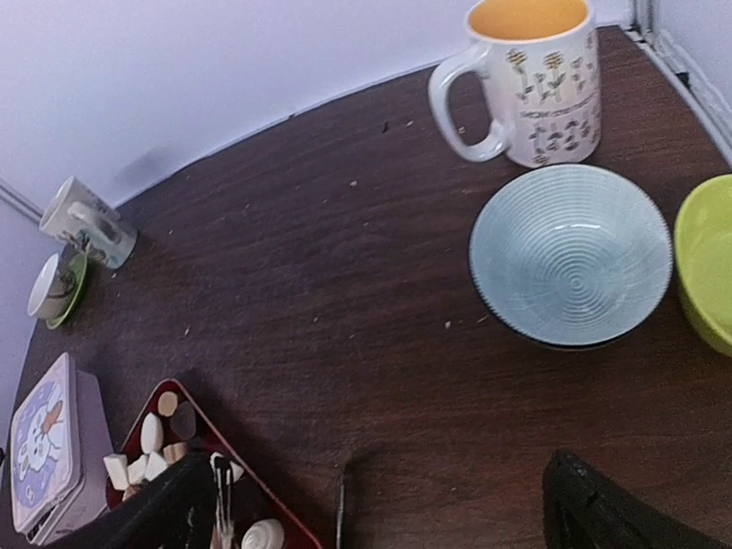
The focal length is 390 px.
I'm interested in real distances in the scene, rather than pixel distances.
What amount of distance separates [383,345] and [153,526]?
213 millimetres

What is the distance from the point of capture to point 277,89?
47.3 centimetres

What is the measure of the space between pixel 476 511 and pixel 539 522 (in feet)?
0.12

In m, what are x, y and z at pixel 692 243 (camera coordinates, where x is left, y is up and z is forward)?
(-0.194, 0.018, 0.179)

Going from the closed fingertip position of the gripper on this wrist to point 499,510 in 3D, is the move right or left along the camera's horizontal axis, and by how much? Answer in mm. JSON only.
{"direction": "right", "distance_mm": 71}

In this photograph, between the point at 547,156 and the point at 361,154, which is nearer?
the point at 547,156

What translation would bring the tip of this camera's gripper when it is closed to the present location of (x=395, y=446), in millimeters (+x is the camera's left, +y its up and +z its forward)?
(-13, -56, 137)

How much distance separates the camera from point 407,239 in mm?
303

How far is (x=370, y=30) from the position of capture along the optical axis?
0.40 meters

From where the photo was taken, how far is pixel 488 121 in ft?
1.08

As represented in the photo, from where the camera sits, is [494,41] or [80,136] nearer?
[494,41]

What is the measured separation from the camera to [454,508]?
19.5cm

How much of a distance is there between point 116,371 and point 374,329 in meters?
0.34

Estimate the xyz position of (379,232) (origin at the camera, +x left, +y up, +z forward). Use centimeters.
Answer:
(-0.6, 3.2, 31.9)

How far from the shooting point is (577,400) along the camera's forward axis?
19.6 centimetres

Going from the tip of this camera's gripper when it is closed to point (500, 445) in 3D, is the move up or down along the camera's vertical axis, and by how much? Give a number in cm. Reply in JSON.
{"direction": "down", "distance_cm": 4.7}

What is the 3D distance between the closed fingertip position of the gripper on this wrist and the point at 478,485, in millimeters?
139

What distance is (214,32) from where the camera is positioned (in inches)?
15.47

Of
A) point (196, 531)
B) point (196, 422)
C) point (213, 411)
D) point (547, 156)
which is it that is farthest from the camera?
point (213, 411)

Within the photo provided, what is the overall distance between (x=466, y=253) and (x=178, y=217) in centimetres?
39.7

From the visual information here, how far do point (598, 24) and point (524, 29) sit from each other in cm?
23.0

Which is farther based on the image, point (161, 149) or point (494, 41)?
point (161, 149)

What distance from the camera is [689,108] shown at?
243 mm

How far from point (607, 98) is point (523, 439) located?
29.8 cm

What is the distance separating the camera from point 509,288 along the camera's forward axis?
20.2cm

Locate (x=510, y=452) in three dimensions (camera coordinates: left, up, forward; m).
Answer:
(-0.080, -0.104, 0.198)

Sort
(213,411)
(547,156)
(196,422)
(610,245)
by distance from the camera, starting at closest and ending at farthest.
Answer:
(610,245), (547,156), (196,422), (213,411)
